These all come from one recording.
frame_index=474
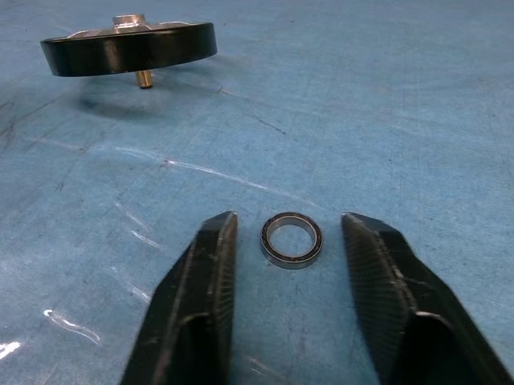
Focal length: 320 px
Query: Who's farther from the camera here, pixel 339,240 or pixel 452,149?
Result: pixel 452,149
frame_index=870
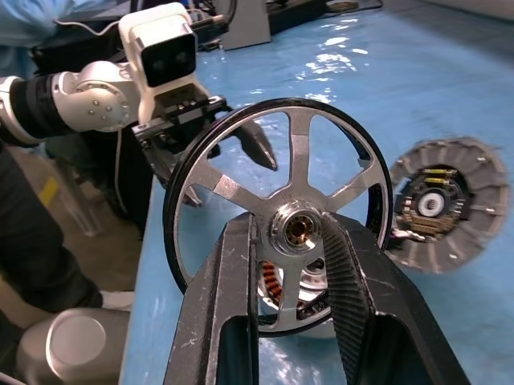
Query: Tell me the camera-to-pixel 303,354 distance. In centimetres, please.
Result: 20.9 centimeters
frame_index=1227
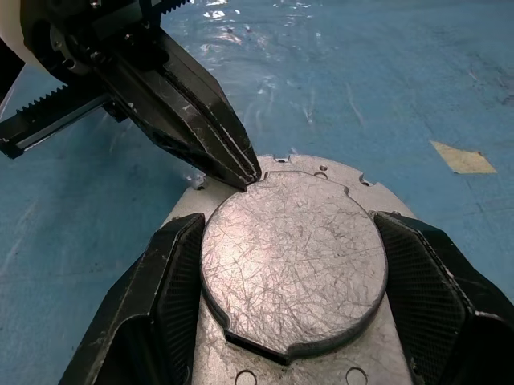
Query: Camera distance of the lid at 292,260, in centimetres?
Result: 8.5 centimeters
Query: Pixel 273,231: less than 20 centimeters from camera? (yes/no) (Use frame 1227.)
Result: yes
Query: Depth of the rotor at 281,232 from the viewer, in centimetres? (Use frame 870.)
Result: 10.2 centimeters
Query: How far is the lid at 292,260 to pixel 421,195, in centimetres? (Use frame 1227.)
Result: 11.1 centimeters
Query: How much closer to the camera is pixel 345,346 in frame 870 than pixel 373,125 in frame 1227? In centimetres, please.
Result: 12.7 centimeters
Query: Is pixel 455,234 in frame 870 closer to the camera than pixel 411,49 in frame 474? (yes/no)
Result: yes
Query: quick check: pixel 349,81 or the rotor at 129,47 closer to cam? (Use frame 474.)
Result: the rotor at 129,47
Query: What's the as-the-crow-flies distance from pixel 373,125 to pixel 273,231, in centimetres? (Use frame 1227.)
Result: 14.1 centimeters
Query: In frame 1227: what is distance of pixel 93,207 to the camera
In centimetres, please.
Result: 15.6 centimeters
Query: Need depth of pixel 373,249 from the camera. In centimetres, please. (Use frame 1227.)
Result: 8.8 centimeters
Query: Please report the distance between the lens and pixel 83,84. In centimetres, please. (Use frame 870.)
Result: 29.8 centimeters
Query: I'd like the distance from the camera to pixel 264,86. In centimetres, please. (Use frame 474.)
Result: 18.1 centimeters
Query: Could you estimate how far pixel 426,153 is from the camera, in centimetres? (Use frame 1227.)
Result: 18.4 centimeters
